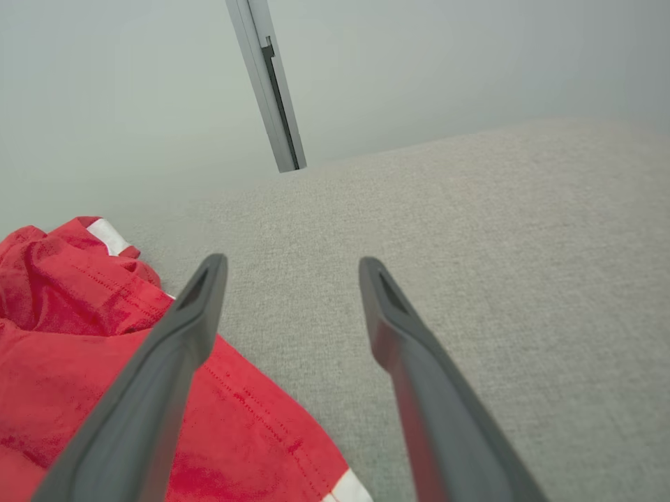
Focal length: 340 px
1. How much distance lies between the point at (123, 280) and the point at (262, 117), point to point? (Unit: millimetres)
About 524 mm.
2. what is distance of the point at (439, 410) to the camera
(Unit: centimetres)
About 6.6 cm.
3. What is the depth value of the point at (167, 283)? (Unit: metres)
About 0.269 m.
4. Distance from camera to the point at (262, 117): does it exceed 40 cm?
Yes.
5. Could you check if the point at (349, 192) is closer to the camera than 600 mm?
Yes.
